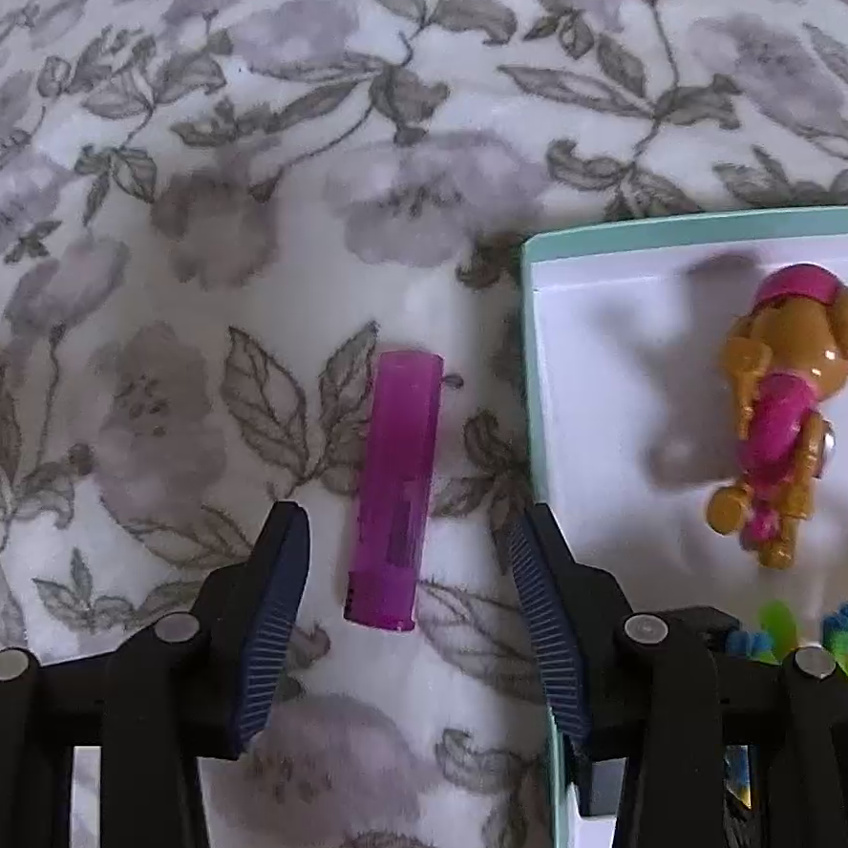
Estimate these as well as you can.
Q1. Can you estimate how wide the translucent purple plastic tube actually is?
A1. That'd be about 0.02 metres.

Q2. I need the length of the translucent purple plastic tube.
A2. I'd put the translucent purple plastic tube at 0.08 metres.

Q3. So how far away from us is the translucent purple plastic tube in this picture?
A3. It's about 0.16 metres away.

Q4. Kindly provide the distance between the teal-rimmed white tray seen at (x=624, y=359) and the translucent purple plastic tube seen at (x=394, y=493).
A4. I'd say 0.08 metres.

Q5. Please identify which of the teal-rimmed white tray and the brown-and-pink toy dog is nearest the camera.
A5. Going with the brown-and-pink toy dog.

